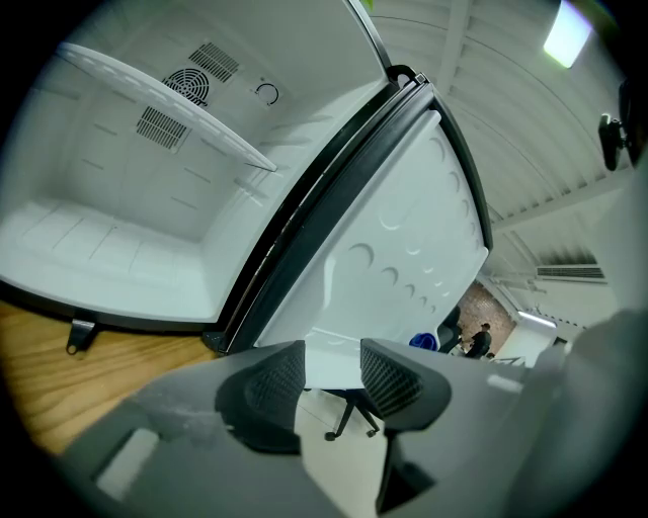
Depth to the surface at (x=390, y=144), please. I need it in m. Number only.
0.122
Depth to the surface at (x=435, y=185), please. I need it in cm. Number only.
16.9
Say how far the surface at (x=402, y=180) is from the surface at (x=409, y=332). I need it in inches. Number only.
11.0
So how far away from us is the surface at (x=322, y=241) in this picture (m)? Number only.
0.144
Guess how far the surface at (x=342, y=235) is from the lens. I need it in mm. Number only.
138
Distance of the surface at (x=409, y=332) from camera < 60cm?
Yes
